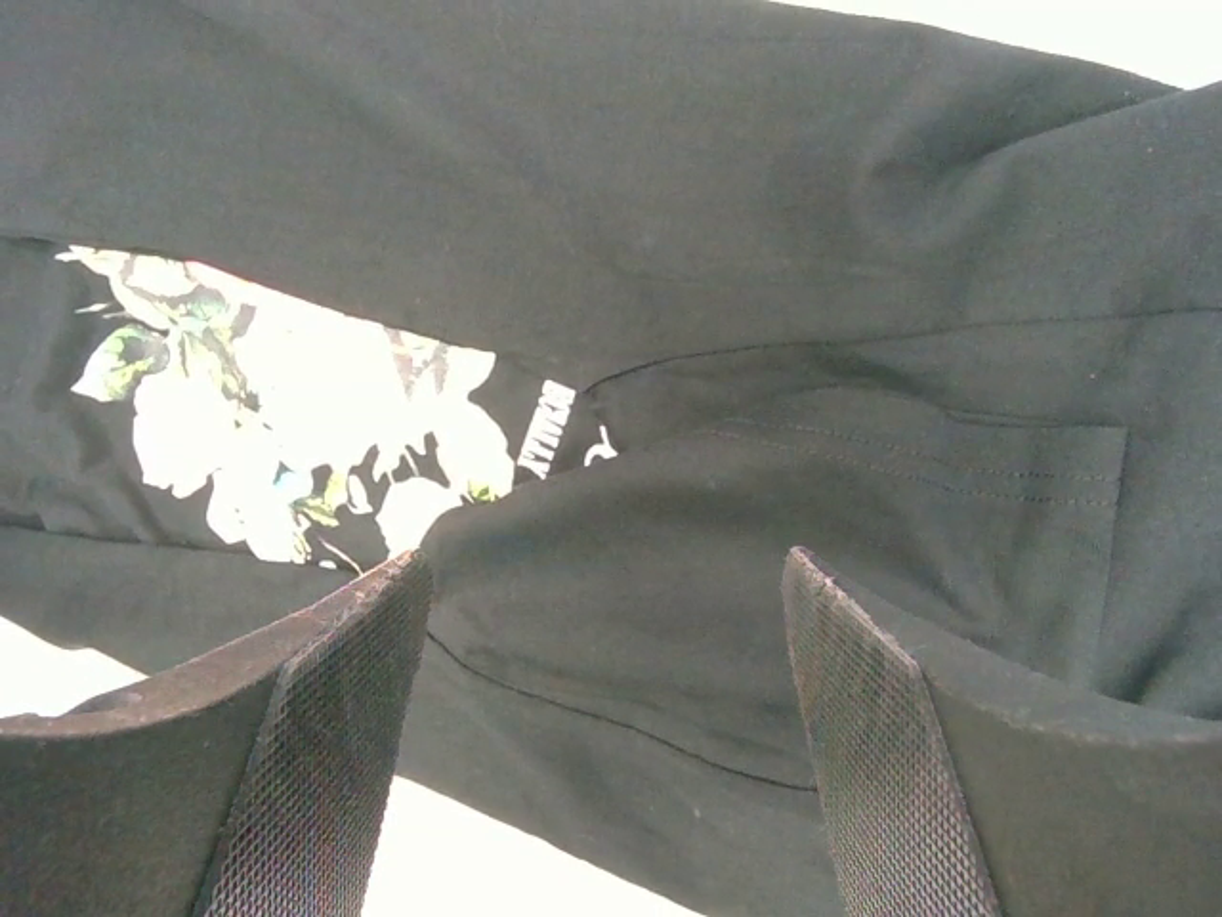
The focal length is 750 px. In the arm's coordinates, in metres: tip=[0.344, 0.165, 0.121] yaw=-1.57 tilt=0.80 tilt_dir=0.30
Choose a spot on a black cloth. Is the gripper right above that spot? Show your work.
Black cloth: at (875, 281)
Where the gripper would land: (702, 487)
Offset right in the picture ≈ 0.052 m
Offset up in the picture ≈ 0.065 m
Picture right, in the arm's axes = (cos(yaw), sin(yaw)) = (cos(-1.57), sin(-1.57)) = (0.001, -1.000)
Picture up, in the arm's axes = (-sin(yaw), cos(yaw)) = (1.000, 0.001)
Move = offset right × picture right + offset up × picture up = 0.052 × (0.001, -1.000) + 0.065 × (1.000, 0.001) = (0.065, -0.052) m
Goal = tip + move = (0.344, 0.165) + (0.065, -0.052) = (0.409, 0.113) m
Length of the move = √(0.065² + (-0.052)²) = 0.083 m
Lined up (within 0.02 m)? 0.083 ≥ 0.02, so no
